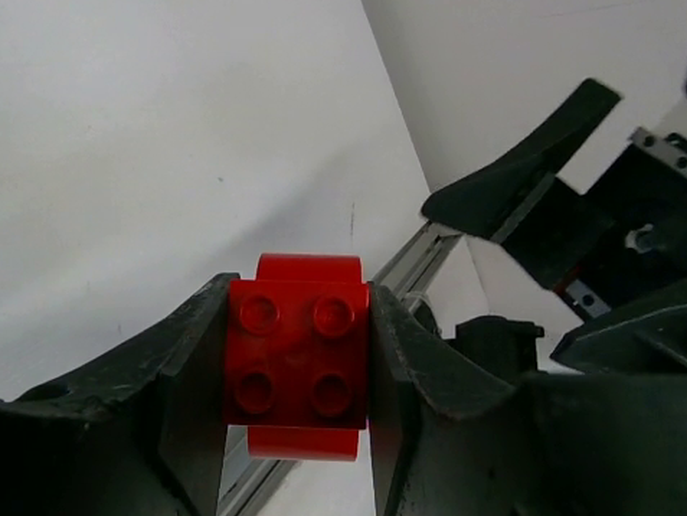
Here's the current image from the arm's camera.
Between the spot at pixel (x=434, y=410) and the spot at pixel (x=520, y=241), the one lying at greater depth is the spot at pixel (x=520, y=241).
The spot at pixel (x=313, y=116) is at a depth of 603mm.
The z-distance from the camera to the spot at pixel (x=136, y=363) is 87mm.
For the spot at pixel (x=591, y=29) versus the spot at pixel (x=174, y=59), closer to the camera is the spot at pixel (x=174, y=59).
